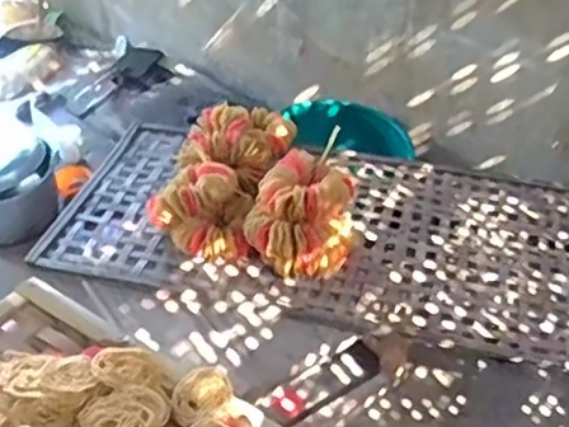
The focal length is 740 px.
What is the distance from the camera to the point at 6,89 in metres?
2.747

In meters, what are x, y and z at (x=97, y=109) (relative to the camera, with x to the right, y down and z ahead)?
(-0.623, -0.345, 2.489)

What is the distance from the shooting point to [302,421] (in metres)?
1.603

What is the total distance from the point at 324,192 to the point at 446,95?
0.778 meters

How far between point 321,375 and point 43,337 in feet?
3.198

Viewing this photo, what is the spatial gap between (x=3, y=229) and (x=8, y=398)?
1.429m

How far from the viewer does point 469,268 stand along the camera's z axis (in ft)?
5.132

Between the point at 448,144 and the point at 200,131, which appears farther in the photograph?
the point at 448,144

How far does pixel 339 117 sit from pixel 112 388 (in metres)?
1.592

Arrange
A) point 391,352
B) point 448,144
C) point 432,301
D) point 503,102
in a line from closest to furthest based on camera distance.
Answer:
1. point 432,301
2. point 391,352
3. point 503,102
4. point 448,144

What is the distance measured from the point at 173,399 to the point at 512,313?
0.887 metres

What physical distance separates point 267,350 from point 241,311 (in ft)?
0.353

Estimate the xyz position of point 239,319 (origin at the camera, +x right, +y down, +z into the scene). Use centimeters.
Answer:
(-8.9, 21.0, 146.3)

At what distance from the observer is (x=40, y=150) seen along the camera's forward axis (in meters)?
2.071

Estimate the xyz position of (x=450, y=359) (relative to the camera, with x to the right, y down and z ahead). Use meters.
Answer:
(0.399, 0.350, 1.756)

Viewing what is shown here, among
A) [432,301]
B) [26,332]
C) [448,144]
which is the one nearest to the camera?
[26,332]

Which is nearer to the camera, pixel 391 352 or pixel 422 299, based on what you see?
pixel 422 299

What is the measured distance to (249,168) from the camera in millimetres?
1729

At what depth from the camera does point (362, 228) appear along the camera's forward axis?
1.663m

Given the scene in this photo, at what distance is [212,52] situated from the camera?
8.822 ft

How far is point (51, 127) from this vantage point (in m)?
2.442

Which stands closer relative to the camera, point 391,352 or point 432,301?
point 432,301

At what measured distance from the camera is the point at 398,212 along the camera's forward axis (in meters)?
1.709
